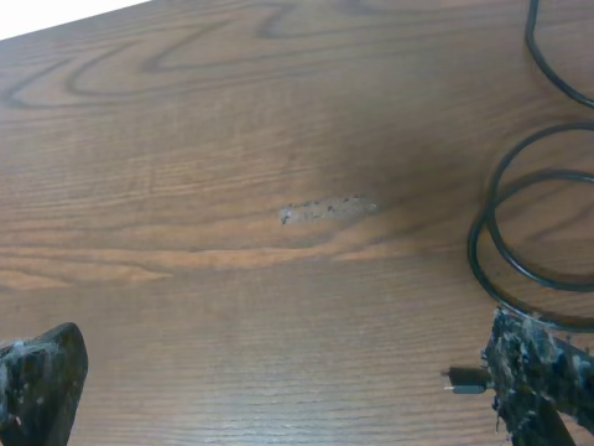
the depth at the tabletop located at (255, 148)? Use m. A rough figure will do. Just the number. 0.38
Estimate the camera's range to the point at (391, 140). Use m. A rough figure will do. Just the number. 0.36
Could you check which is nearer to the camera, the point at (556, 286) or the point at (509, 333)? point at (509, 333)
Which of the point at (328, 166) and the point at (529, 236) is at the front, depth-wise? point at (529, 236)
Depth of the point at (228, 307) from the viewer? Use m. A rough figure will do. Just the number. 0.33
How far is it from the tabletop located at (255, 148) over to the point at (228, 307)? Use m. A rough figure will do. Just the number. 0.15
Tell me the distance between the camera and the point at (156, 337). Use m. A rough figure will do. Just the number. 0.33
